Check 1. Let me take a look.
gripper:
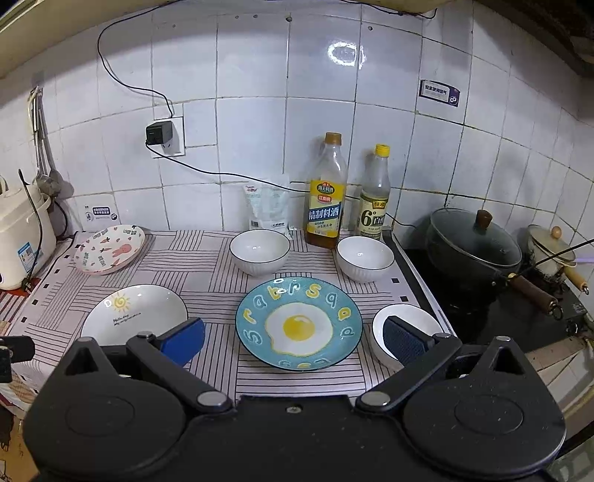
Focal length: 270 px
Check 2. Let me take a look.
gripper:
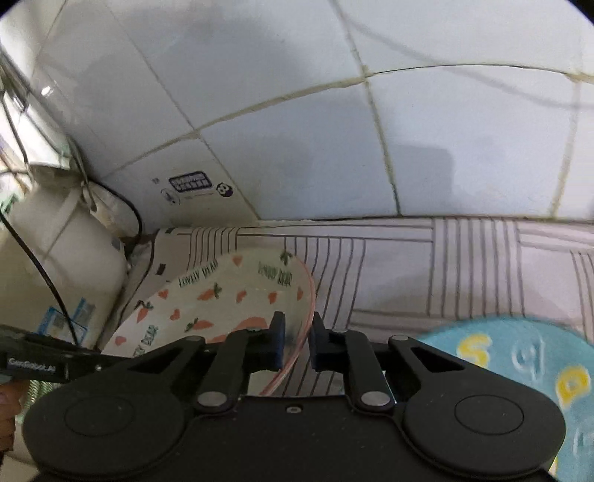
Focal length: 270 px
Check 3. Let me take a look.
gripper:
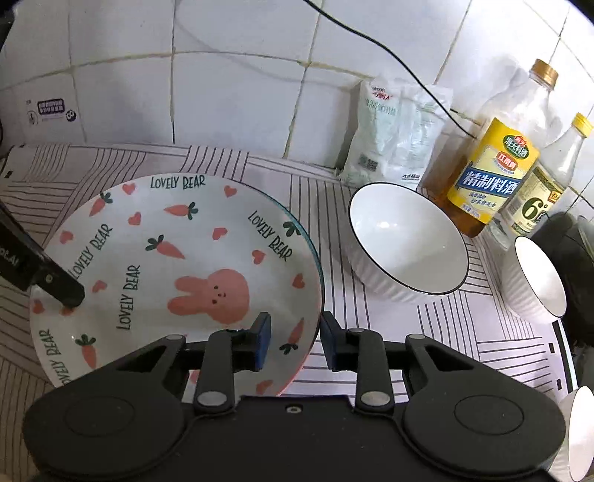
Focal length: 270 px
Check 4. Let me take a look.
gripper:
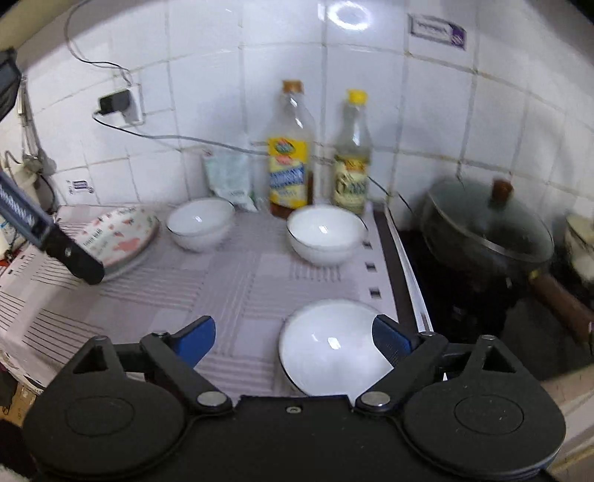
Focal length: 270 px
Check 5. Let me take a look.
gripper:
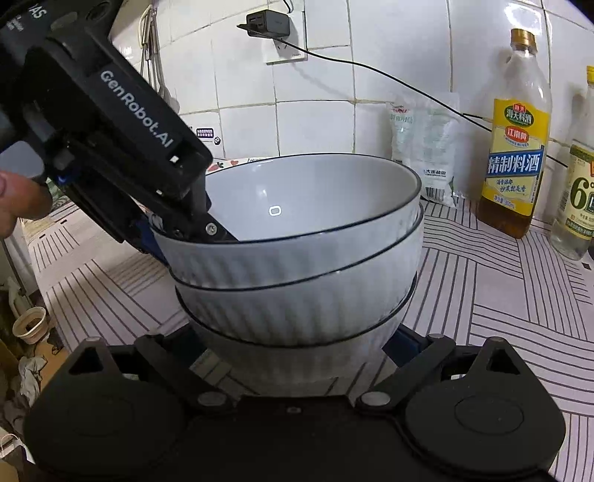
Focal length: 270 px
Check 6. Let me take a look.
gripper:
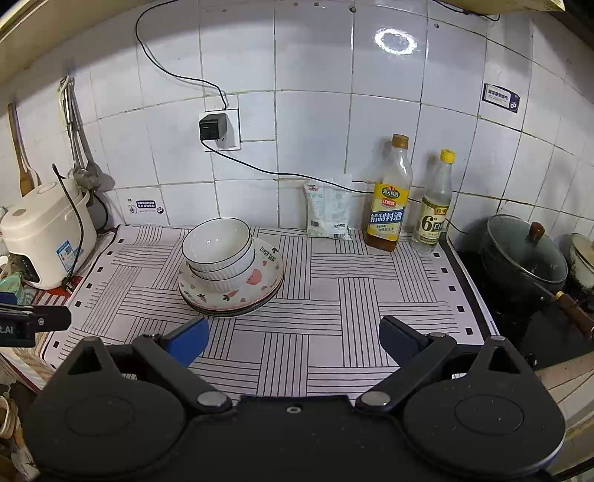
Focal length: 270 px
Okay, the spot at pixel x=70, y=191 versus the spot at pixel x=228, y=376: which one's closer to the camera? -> spot at pixel x=228, y=376
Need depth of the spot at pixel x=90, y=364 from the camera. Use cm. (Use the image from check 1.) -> 7.0
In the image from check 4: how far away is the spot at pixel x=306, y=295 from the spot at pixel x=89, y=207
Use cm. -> 64.1
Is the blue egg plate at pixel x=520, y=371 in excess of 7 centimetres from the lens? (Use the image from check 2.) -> Yes
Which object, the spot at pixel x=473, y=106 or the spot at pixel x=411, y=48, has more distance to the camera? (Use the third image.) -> spot at pixel x=473, y=106
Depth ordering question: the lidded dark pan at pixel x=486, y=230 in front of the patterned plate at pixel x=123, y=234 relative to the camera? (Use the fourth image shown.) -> Yes
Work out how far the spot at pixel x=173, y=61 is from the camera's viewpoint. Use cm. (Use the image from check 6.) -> 41.6
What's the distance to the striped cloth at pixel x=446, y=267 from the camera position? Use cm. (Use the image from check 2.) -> 18.0
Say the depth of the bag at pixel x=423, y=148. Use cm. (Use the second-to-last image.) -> 30.1
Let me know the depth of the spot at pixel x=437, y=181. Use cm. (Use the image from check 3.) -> 35.4
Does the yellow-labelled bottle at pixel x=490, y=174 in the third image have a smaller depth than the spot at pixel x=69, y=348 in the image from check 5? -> No
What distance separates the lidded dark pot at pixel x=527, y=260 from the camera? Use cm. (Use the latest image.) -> 42.4
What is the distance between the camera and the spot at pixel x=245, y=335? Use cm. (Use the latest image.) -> 43.9
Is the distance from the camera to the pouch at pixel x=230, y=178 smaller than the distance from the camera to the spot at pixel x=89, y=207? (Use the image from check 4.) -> Yes
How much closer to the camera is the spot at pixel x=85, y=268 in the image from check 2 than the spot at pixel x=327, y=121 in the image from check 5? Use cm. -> 12.5
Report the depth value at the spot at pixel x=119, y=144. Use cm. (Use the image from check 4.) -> 50.9
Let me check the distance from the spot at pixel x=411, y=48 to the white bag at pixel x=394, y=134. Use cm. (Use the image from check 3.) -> 10.5
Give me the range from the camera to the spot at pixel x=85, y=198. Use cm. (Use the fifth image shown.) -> 11.9
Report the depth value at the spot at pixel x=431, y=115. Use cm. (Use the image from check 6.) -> 47.1
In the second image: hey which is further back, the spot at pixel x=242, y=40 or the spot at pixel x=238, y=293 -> spot at pixel x=238, y=293
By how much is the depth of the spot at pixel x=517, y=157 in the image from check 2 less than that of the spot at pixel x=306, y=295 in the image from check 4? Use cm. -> 23.3
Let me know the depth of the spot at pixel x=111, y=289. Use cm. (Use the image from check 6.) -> 50.7
